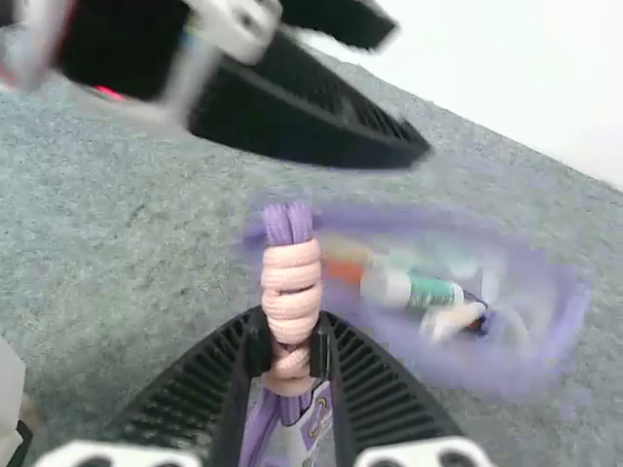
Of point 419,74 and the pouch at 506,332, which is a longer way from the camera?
point 419,74
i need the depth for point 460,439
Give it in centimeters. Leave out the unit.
8
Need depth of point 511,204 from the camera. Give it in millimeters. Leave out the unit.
423
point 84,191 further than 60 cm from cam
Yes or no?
no
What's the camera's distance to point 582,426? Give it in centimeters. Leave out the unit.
28
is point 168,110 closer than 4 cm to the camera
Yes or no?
no
